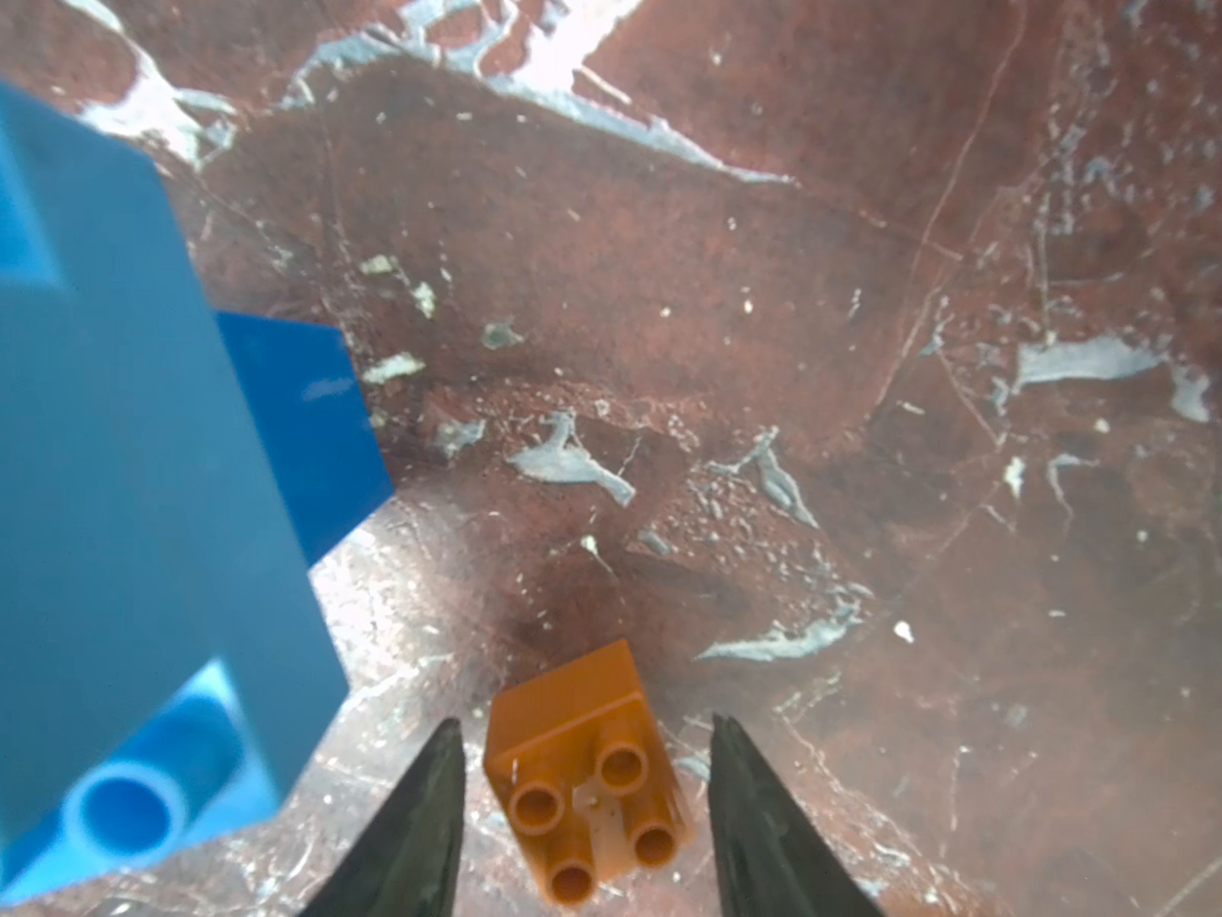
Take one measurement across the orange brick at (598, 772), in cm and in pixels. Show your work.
True size ≈ 2.8 cm
Edges: (506, 813), (662, 744)
Apparent size = √((662 − 506)² + (813 − 744)²) = 171 px
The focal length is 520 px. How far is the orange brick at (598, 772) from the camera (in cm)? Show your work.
Distance from the camera = focal length × true size / apparent size = 520 × 2.8 / 171 = 8.5 cm
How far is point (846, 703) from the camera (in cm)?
11.9
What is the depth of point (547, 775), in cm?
8.9
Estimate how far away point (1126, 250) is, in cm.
10.9
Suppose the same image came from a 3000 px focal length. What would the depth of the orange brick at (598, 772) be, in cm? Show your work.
Distance from the camera = focal length × true size / apparent size = 3000 × 2.8 / 171 = 49.1 cm
